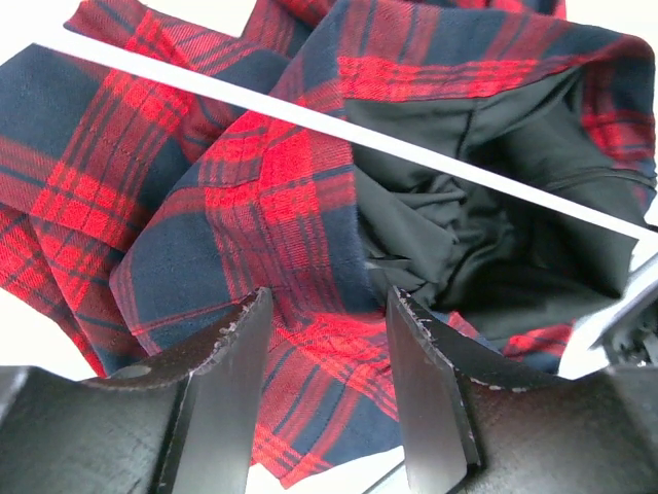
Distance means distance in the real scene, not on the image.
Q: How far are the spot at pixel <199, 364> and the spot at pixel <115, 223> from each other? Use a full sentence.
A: The spot at pixel <199, 364> and the spot at pixel <115, 223> are 5.5 inches apart.
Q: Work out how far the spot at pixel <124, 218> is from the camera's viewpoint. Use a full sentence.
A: Along the camera's viewing axis, the spot at pixel <124, 218> is 7.7 inches out.
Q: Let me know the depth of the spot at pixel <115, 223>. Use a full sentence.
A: In this image, the depth of the spot at pixel <115, 223> is roughly 7.6 inches.
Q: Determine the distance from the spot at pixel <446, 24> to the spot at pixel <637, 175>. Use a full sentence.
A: The estimated distance from the spot at pixel <637, 175> to the spot at pixel <446, 24> is 7.6 inches.
